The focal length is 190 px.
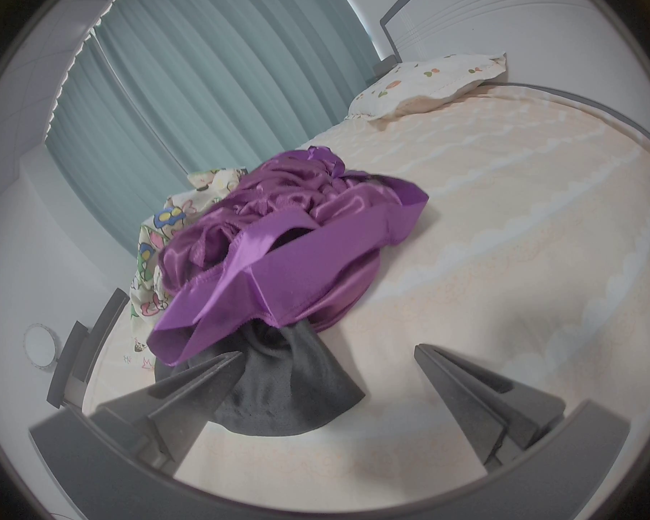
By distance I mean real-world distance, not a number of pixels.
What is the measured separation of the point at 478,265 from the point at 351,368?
0.097m

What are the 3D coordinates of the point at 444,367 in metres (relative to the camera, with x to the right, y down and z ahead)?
(0.048, 0.043, 0.061)

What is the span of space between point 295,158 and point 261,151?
1.340 metres

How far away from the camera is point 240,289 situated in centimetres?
9.3

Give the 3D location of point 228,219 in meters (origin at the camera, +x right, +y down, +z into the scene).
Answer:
(-0.068, -0.028, 0.121)

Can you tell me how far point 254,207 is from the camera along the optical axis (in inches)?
5.26

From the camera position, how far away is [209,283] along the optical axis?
0.102 m

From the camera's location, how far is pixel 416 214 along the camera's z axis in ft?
0.372

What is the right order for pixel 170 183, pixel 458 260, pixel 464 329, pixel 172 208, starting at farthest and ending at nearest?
pixel 170 183, pixel 172 208, pixel 458 260, pixel 464 329

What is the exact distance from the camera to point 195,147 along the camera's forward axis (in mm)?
1157

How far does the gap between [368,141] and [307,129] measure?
1.104m

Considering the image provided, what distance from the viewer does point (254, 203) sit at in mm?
135

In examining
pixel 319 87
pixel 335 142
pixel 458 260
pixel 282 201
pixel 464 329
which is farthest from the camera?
pixel 319 87

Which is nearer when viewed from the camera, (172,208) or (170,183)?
(172,208)

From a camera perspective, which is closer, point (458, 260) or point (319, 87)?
point (458, 260)

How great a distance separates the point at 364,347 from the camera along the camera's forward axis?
0.099m

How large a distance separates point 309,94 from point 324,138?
0.718m

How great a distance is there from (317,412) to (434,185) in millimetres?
204

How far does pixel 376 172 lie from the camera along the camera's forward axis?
0.235 meters

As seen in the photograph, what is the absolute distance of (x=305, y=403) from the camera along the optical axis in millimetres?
82

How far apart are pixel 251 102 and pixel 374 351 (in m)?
1.570

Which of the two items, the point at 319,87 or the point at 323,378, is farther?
the point at 319,87

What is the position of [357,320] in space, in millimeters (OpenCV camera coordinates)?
(21, 38, 112)
